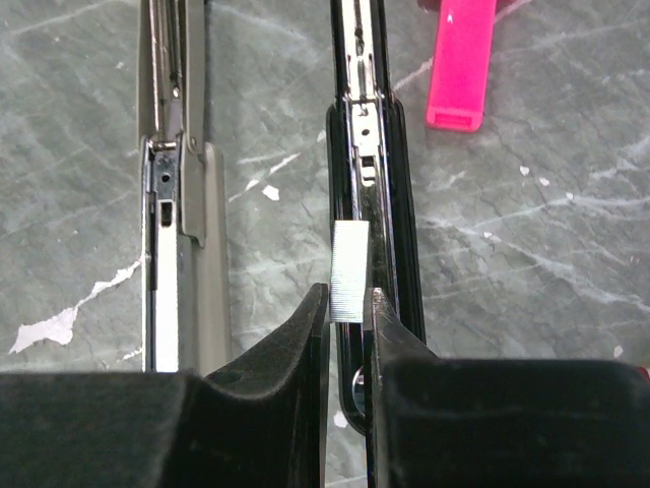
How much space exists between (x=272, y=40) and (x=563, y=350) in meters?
0.20

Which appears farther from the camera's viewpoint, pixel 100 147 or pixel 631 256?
pixel 100 147

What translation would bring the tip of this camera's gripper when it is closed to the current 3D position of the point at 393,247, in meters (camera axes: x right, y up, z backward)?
(0.019, 0.017, -0.032)

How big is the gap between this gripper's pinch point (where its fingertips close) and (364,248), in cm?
1.8

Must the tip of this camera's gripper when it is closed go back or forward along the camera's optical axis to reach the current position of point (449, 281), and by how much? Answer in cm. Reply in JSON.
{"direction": "forward", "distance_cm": 5.3}

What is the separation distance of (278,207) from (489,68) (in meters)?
0.12

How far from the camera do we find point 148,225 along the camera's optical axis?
0.20m

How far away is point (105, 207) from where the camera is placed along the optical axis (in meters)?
0.23

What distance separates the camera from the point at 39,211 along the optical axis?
0.24 meters

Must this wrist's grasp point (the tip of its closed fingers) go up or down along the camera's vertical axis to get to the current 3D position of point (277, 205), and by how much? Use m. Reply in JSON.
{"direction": "up", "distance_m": 0.036}

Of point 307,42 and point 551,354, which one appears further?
point 307,42

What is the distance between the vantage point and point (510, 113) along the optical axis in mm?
203

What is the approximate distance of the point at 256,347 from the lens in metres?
0.10

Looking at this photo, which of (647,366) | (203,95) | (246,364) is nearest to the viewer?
(246,364)

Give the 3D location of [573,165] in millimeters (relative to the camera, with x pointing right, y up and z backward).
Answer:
(117, 37, -196)

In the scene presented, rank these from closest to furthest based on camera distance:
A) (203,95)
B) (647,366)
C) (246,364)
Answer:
(246,364), (647,366), (203,95)

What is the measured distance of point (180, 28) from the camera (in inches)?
8.22

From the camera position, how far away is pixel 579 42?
0.20 m

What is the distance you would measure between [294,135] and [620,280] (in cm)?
16.8

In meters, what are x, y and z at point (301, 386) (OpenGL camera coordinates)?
(-0.004, -0.025, -0.077)

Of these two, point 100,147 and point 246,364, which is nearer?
point 246,364

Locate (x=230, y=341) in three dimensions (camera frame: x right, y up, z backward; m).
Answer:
(-0.045, -0.046, -0.216)

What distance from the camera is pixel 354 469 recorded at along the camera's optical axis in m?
0.20

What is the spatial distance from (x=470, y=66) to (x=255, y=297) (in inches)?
5.76

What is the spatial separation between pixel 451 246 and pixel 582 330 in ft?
0.23

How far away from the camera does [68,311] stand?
0.23m

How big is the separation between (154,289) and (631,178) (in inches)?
8.69
